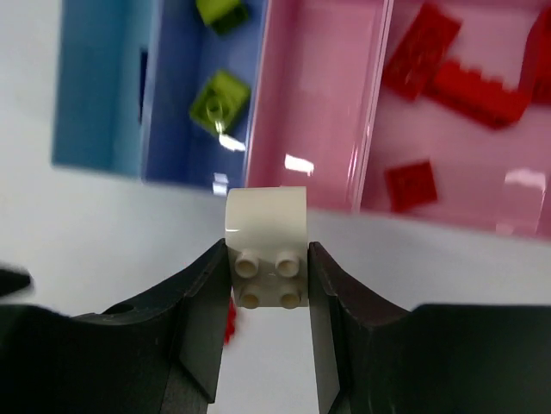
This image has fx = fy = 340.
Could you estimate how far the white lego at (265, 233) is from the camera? 13.1 centimetres
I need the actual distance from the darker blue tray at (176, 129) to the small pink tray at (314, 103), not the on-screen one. 11.4 centimetres
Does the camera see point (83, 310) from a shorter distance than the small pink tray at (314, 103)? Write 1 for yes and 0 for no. 0
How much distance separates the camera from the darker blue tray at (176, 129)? 26.8 centimetres
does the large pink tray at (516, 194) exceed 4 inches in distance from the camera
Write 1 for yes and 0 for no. 1
